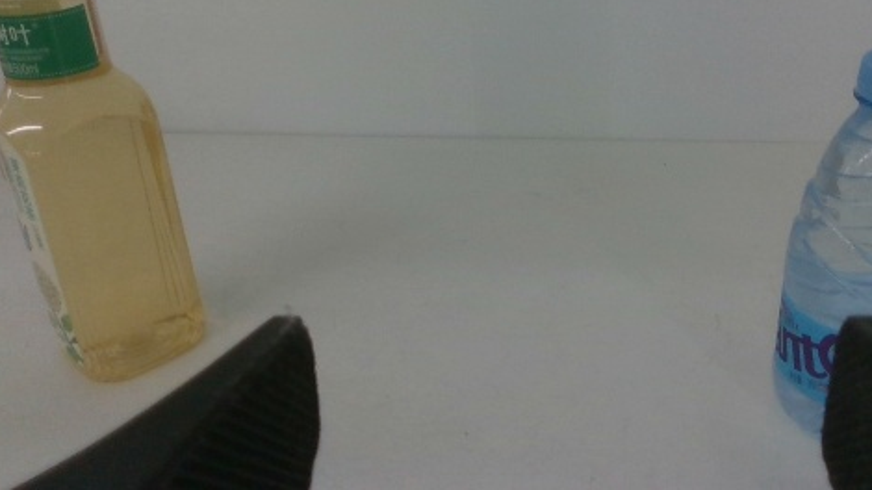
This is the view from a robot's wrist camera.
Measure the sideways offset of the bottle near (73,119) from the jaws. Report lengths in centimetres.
Left by 19.2 cm

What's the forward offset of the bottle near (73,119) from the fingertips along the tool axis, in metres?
About 0.225 m

